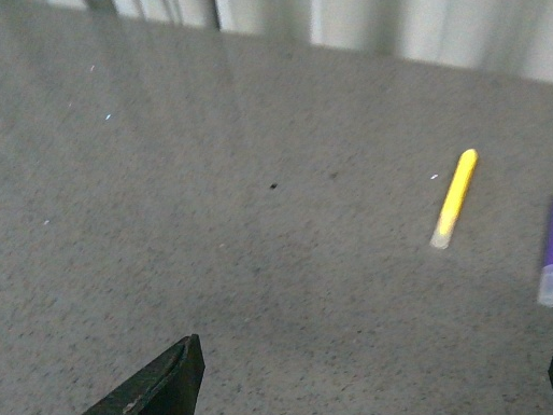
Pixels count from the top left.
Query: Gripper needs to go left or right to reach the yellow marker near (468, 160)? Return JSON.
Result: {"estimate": "right"}
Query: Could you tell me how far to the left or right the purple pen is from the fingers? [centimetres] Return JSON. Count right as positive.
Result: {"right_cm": 18.0}
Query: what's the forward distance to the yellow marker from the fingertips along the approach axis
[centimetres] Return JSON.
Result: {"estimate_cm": 36.1}
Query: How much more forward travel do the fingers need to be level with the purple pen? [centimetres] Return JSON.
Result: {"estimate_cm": 23.6}
